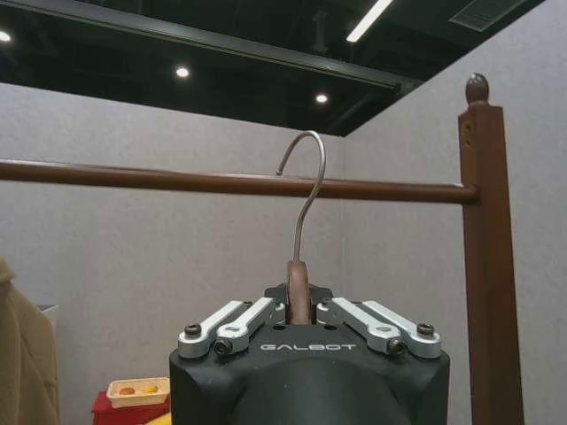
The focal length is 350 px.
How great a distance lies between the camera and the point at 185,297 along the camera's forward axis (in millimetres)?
1149

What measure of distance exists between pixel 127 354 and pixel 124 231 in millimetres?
386

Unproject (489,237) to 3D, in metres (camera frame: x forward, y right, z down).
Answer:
(0.361, 0.219, 0.024)

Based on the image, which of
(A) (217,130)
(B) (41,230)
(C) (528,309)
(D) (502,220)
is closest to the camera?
(D) (502,220)

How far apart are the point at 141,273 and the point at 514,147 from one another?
1072mm

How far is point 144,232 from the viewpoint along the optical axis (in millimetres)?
1130

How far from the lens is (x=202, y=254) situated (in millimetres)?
1180

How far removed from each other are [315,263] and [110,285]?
705 millimetres

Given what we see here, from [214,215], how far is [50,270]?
522 mm

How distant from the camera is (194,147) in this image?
47.52 inches

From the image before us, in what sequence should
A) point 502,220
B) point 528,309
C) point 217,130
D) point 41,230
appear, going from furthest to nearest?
1. point 217,130
2. point 41,230
3. point 528,309
4. point 502,220

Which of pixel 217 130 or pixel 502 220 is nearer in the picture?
pixel 502 220

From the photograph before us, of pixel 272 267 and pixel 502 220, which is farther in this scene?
pixel 272 267

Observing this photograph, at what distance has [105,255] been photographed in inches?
42.88

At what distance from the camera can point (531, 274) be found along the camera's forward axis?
0.69 m

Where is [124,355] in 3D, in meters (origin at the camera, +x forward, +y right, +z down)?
(1.074, -0.484, 0.439)

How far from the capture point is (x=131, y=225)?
3.675 feet

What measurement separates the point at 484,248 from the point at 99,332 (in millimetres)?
1089

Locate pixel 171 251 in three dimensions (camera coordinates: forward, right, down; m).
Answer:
(1.149, -0.359, 0.120)

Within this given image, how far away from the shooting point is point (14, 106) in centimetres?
105.3

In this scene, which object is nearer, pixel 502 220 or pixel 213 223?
pixel 502 220

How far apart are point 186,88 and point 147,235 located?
2408 millimetres

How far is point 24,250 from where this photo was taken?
102.4 centimetres
